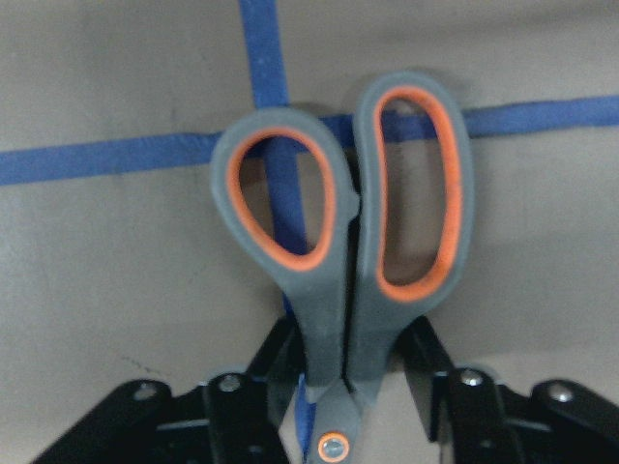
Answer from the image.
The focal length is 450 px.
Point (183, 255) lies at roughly 5.7 inches from the camera.
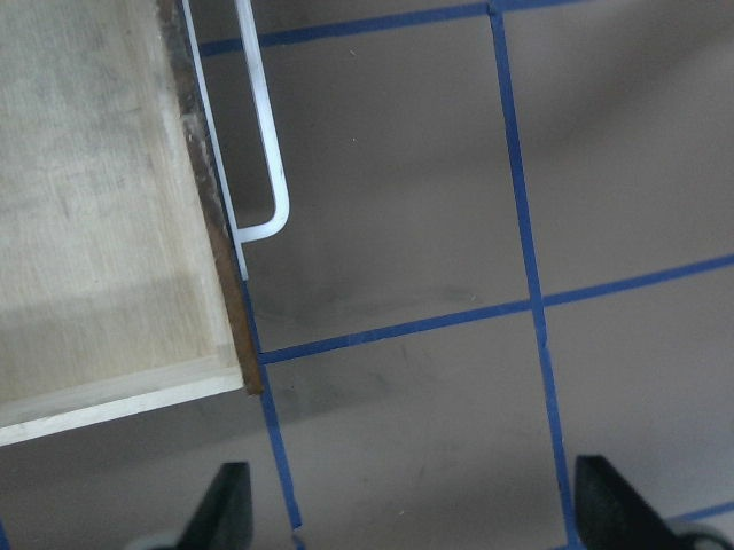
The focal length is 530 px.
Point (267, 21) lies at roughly 15.9 inches from the camera.
